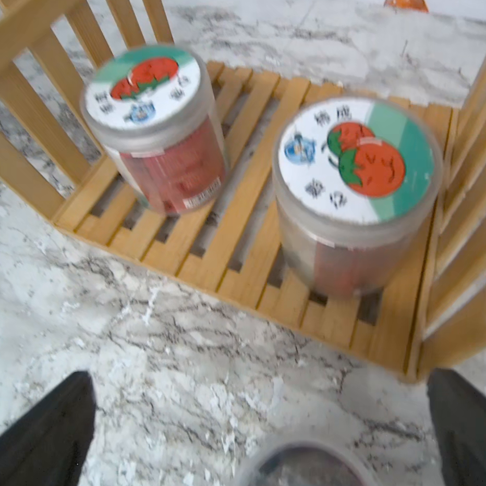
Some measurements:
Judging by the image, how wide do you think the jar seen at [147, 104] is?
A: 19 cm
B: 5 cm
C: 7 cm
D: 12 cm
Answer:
C
